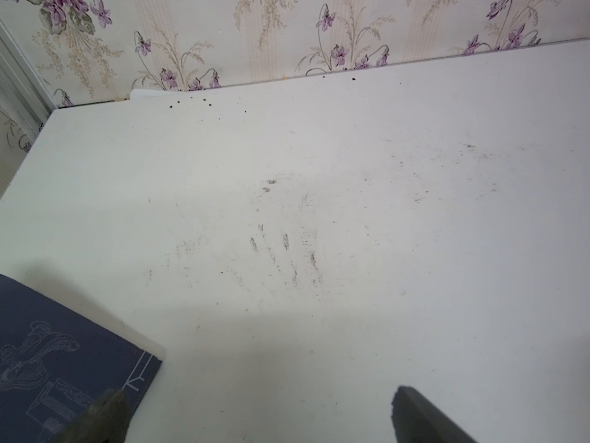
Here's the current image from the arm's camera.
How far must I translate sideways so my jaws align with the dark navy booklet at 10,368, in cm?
left: 15.8 centimetres
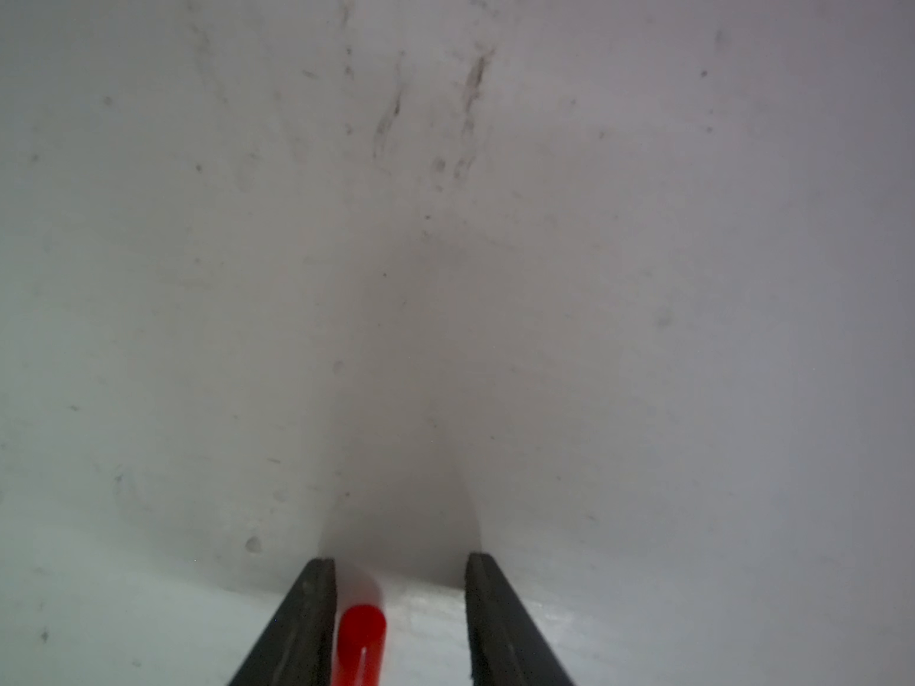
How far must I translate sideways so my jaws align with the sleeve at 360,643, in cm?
left: 1.1 centimetres
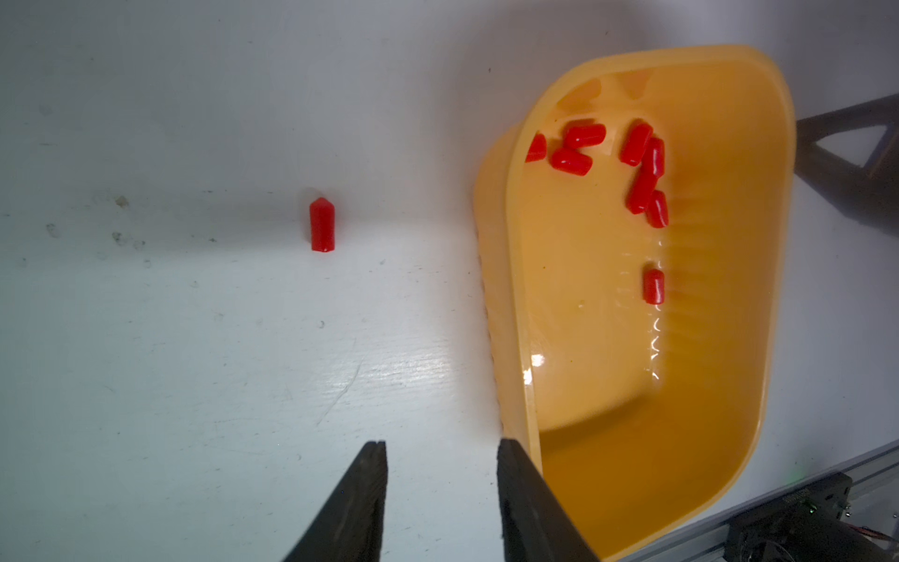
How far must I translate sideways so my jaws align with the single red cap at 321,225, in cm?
left: 6.0 centimetres
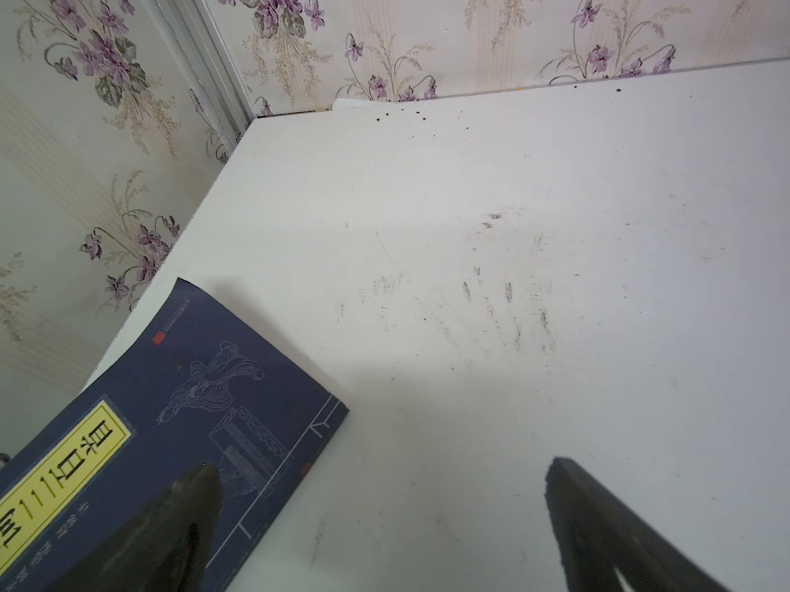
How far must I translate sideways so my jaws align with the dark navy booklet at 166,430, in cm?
left: 11.7 centimetres
